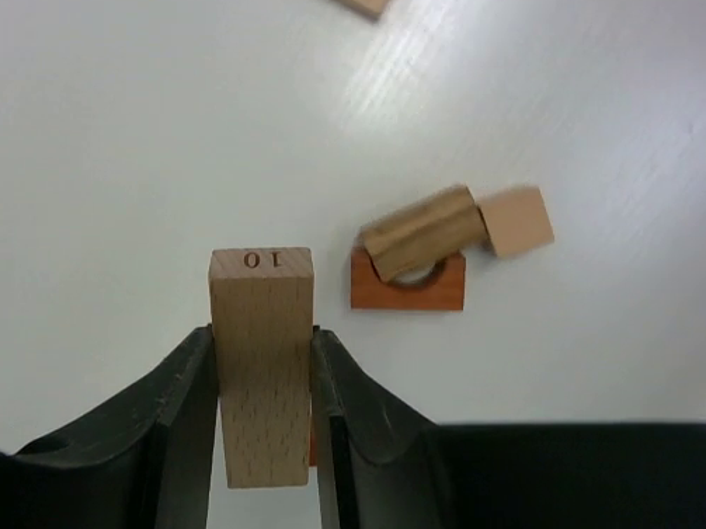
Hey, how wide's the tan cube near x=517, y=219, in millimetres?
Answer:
30
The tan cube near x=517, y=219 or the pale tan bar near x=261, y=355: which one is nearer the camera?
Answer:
pale tan bar
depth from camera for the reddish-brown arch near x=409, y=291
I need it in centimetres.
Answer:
28.9
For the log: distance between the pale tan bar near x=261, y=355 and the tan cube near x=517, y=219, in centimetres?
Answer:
19.0
